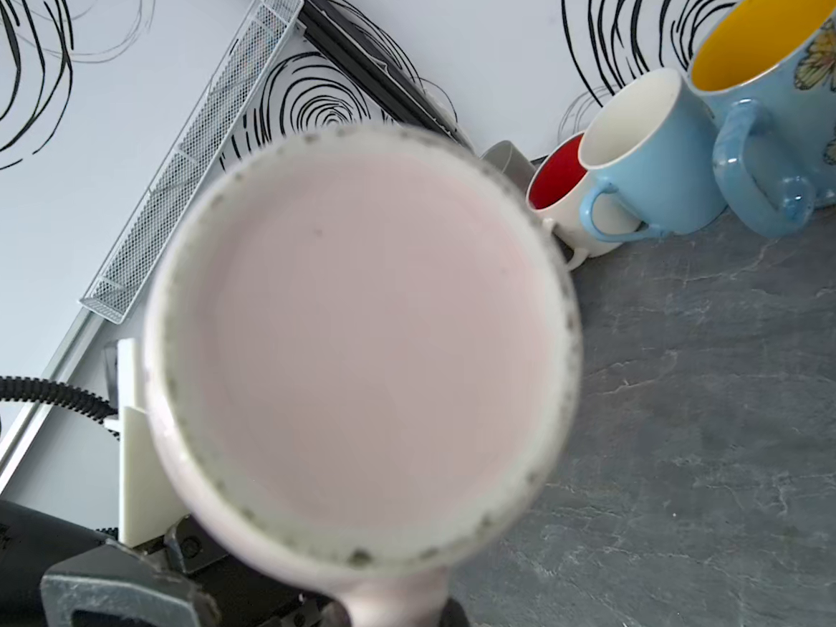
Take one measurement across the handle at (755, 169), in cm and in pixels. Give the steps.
Physical span ≈ 8.1 cm
Edges: (725, 120), (793, 232)
Span in the image = √((793 − 725)² + (232 − 120)²) = 131 px
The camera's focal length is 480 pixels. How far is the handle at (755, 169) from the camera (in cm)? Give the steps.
Distance from the camera = focal length × physical span ÷ span in the image = 480 × 8.1 ÷ 131 = 29.7 cm
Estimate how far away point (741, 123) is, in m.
0.277
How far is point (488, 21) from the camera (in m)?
0.578
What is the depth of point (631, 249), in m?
0.447
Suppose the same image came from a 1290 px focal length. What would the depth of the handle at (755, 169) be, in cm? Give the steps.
Distance from the camera = focal length × physical span ÷ span in the image = 1290 × 8.1 ÷ 131 = 79.8 cm
